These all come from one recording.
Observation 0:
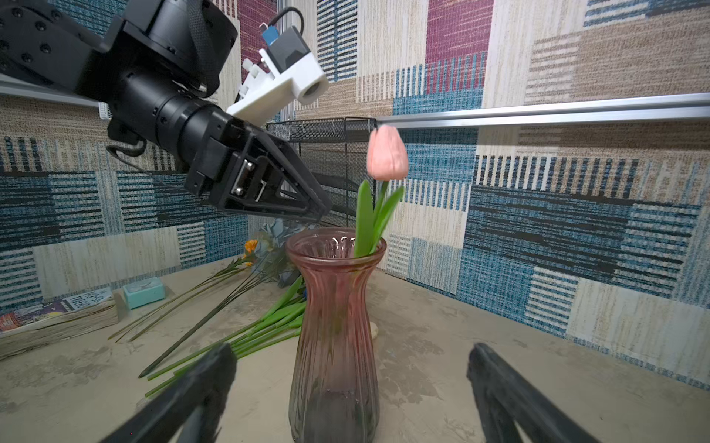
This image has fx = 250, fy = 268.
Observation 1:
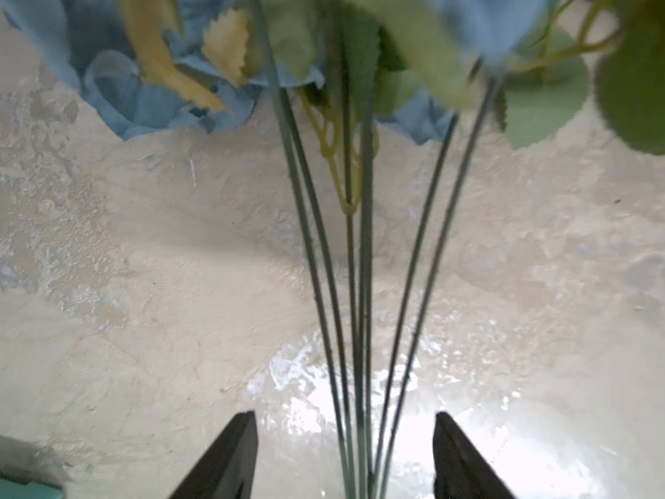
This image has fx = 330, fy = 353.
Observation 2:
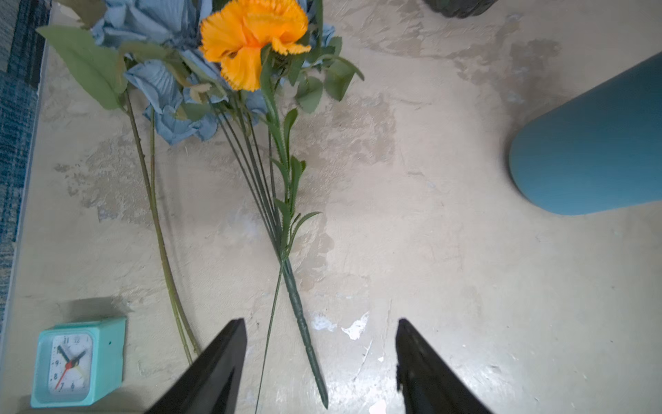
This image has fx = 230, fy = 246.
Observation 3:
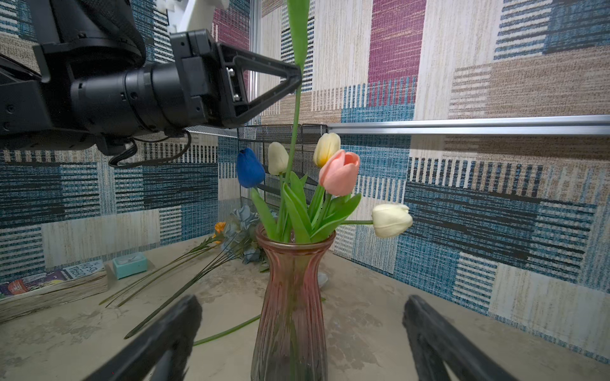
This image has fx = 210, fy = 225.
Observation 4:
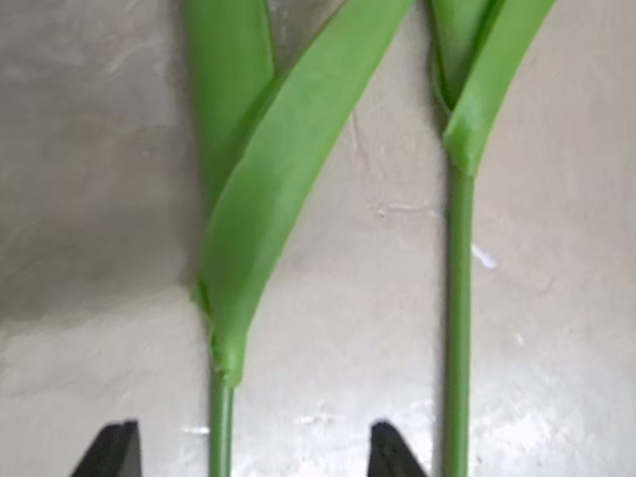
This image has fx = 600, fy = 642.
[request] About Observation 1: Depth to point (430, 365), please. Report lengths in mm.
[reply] 145 mm
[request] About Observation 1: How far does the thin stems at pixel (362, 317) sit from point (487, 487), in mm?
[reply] 84 mm
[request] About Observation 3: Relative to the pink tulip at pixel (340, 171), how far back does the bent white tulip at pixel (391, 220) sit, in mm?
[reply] 50 mm
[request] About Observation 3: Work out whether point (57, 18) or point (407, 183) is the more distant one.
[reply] point (407, 183)
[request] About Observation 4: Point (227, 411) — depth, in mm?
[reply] 143 mm
